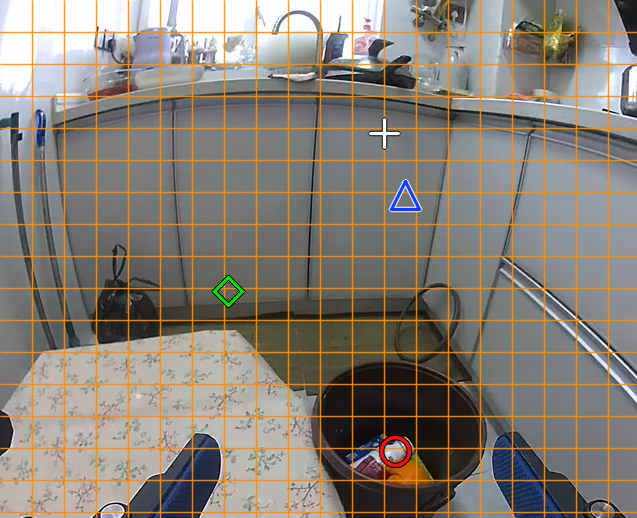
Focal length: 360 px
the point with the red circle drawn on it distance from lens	53.6 cm
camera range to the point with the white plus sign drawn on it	100.7 cm
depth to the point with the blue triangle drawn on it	108.8 cm
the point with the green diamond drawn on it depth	114.2 cm
